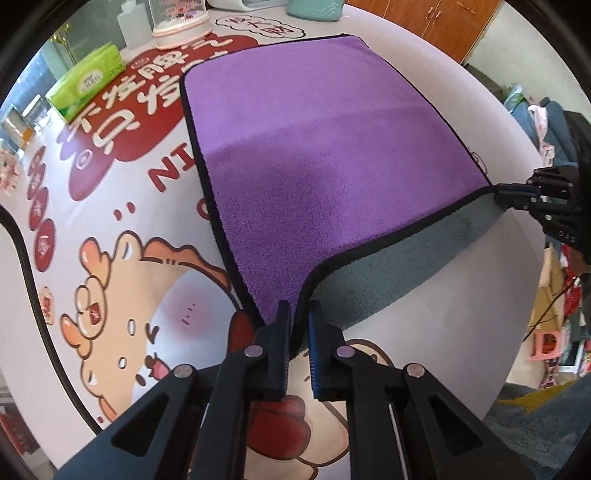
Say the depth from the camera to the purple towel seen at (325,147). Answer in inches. 6.8
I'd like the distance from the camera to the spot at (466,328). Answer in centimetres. 14.9
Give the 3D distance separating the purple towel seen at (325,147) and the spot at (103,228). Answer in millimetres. 201
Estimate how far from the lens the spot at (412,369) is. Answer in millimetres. 62
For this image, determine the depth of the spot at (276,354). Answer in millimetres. 77
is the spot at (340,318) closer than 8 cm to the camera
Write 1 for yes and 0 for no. 0
